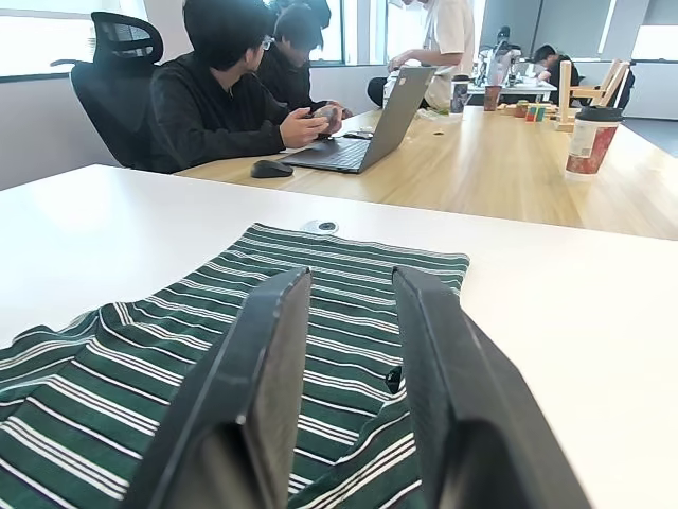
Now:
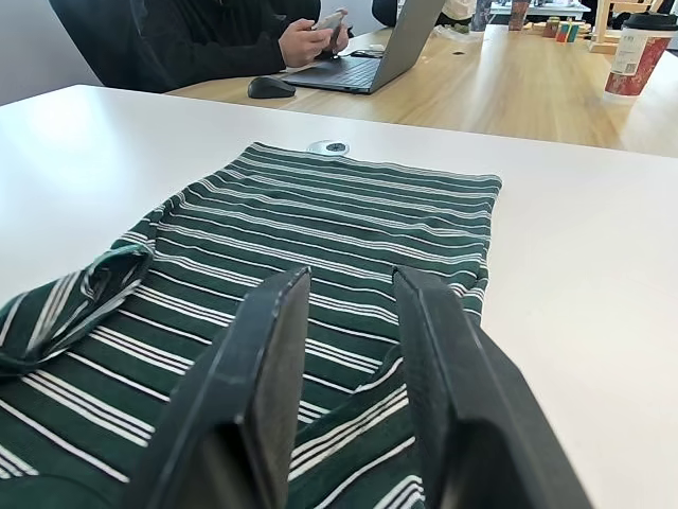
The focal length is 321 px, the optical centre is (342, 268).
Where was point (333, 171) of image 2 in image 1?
[324, 249]
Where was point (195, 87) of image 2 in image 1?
[202, 167]
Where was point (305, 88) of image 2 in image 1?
[302, 168]
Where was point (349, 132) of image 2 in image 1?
[338, 211]
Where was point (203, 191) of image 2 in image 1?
[208, 271]
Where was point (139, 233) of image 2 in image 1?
[149, 312]
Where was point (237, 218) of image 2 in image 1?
[238, 297]
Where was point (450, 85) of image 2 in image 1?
[429, 165]
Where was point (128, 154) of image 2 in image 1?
[142, 233]
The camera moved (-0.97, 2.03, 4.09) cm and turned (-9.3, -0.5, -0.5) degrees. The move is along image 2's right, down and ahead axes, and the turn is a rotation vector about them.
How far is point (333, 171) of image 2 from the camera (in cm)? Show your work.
Match in image 1: (324, 249)
Lens distortion: small
With the camera's turn undone = (324, 249) rotated by (9.3, 0.5, 0.5) degrees = (327, 196)
Shift in y = 196 - 171 = 25 px
Pixels from centre = 196 - 268 = -72 px
Depth = (focal length * move down - pixels from centre * move ahead) / shift = (321 * 2.03 - (-72) * 4.09) / 25 = (651.63 - (-294.48)) / 25 = 946.11 / 25 = 37.8 cm
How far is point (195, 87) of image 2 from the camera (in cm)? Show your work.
Match in image 1: (202, 167)
Lens distortion: small
With the camera's turn undone = (202, 167) rotated by (9.3, 0.5, 0.5) degrees = (197, 105)
Shift in y = 105 - 87 = 18 px
Pixels from centre = 105 - 268 = -163 px
Depth = (focal length * move down - pixels from centre * move ahead) / shift = (321 * 2.03 - (-163) * 4.09) / 18 = (651.63 - (-666.67)) / 18 = 1318.3 / 18 = 73.2 cm
